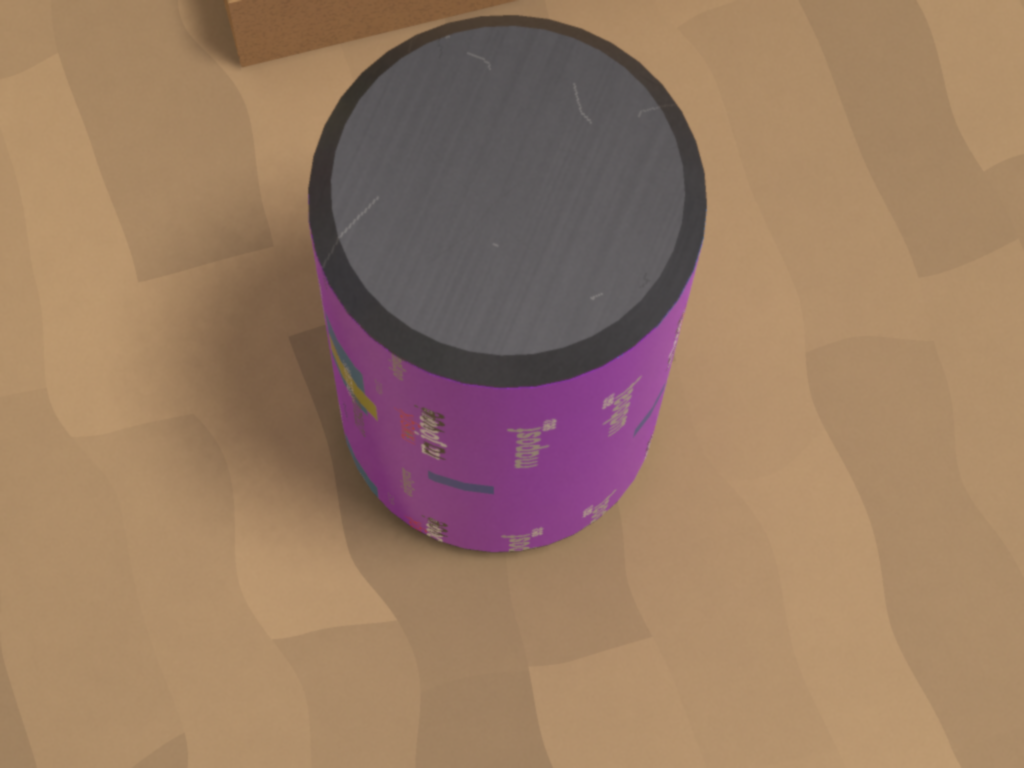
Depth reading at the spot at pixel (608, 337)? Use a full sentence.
The distance between the camera and the spot at pixel (608, 337) comes out to 399 millimetres.
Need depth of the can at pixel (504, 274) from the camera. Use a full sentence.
The can at pixel (504, 274) sits 401 millimetres from the camera.
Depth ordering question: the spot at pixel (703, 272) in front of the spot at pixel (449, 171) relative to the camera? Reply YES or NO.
NO
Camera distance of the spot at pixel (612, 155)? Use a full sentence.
The spot at pixel (612, 155) lies at roughly 408 millimetres from the camera.
